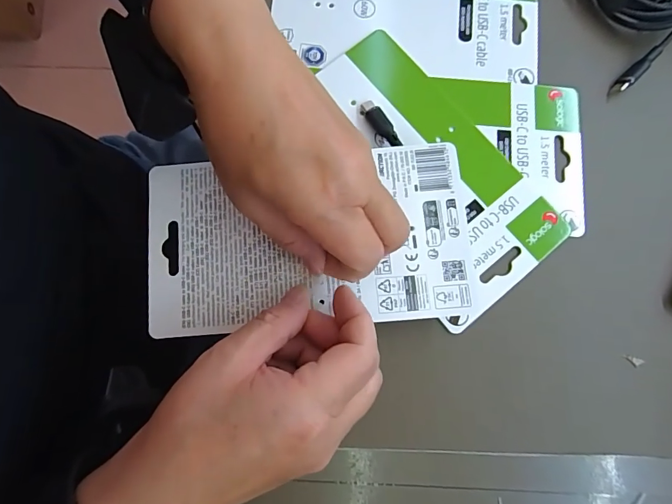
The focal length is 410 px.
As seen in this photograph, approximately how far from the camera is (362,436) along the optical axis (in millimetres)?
225

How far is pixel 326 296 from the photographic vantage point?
0.738 ft

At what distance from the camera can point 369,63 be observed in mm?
273

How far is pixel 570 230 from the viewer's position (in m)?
0.255

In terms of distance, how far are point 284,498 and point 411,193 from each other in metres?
0.180

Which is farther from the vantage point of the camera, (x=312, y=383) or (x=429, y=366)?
(x=429, y=366)

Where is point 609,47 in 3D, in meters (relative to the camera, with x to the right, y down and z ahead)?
(0.185, -0.139, 0.287)

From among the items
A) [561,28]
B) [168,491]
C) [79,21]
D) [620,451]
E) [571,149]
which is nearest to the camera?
[168,491]

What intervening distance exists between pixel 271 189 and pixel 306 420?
0.094 m

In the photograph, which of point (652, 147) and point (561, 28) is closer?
point (652, 147)

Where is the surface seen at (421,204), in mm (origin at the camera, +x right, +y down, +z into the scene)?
(48, -27, 236)

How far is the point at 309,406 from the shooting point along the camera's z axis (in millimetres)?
160

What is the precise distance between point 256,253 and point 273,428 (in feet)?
0.333

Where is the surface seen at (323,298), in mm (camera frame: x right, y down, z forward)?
(-7, 25, 225)

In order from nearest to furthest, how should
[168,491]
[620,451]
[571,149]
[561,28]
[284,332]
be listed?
[168,491] < [284,332] < [620,451] < [571,149] < [561,28]

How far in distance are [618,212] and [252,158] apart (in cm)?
23.1

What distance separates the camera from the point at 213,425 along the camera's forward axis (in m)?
0.156

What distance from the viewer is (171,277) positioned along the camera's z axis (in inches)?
8.91

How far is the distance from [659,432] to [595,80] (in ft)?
0.723

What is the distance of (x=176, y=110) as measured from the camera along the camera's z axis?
0.209 m

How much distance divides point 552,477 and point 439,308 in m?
0.109

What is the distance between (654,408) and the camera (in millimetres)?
237

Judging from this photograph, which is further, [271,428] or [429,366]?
[429,366]
